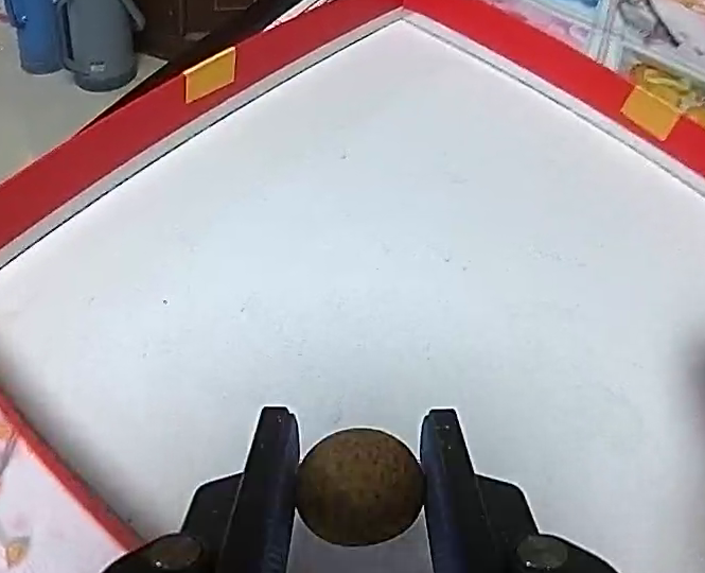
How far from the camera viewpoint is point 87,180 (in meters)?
0.193

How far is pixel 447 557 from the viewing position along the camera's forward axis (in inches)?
3.36

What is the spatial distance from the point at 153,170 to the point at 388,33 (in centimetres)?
14.0

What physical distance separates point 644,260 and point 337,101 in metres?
0.133

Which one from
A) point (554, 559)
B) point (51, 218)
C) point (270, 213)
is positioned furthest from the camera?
point (270, 213)

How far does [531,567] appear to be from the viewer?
0.075 m

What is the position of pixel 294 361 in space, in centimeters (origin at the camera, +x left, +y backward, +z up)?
(1.6, -17.7, -2.0)

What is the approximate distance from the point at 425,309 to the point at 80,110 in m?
1.404

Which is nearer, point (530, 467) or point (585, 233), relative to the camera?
point (530, 467)

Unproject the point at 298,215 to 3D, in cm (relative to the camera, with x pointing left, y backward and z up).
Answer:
(1.7, -21.0, 2.3)

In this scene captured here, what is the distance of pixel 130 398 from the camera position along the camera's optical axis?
0.535ft

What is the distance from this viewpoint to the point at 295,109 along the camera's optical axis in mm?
244

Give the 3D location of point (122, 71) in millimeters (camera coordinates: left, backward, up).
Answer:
(536, -1397, 494)

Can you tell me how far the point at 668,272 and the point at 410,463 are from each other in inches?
6.31

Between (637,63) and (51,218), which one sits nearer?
(51,218)

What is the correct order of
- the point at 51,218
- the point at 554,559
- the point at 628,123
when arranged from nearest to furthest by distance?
1. the point at 554,559
2. the point at 51,218
3. the point at 628,123

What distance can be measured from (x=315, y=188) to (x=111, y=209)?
68 millimetres

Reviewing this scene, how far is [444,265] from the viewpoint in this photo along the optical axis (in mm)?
207

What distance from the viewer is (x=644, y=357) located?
198 millimetres

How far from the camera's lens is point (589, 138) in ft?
0.874

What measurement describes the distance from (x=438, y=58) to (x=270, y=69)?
0.085 m

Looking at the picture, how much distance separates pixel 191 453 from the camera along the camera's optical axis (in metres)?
0.157

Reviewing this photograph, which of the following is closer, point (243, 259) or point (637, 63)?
point (243, 259)
